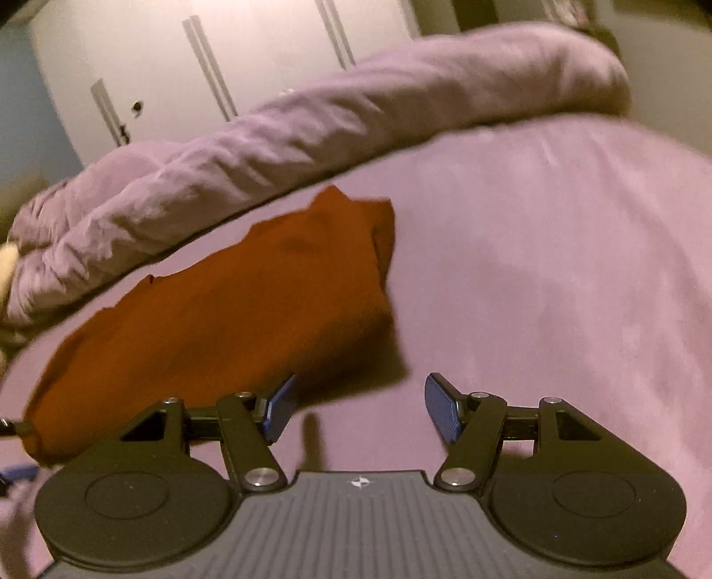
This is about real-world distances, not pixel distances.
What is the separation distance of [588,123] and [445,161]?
0.834 ft

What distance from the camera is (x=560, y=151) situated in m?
0.315

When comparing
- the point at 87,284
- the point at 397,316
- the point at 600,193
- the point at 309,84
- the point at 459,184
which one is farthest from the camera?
the point at 87,284

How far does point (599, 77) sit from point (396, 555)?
0.618 m

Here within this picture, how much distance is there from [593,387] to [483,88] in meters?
0.436

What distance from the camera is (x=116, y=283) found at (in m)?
0.507

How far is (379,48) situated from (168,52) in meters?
1.367

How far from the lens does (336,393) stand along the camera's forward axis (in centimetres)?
18.1

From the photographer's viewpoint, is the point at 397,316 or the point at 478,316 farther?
the point at 397,316

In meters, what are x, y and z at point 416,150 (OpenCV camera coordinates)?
(0.077, -0.207, 0.421)

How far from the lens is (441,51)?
0.385 m

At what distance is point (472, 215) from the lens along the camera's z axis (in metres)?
0.270

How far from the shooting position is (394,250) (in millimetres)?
269

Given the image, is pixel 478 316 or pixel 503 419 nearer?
pixel 503 419

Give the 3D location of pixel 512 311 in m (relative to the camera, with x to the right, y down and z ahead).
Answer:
(0.089, 0.006, 0.181)

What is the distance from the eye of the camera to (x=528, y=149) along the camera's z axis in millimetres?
337

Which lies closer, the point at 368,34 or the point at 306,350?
the point at 306,350

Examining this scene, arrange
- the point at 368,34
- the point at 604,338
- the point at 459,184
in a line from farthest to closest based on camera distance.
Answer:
1. the point at 368,34
2. the point at 459,184
3. the point at 604,338

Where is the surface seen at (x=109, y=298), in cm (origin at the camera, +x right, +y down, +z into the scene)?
(-44.8, -0.5, 47.2)

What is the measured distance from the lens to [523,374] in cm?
14.9

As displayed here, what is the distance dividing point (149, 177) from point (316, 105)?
327mm

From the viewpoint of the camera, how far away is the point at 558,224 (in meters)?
0.225

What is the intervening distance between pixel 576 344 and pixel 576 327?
12 mm
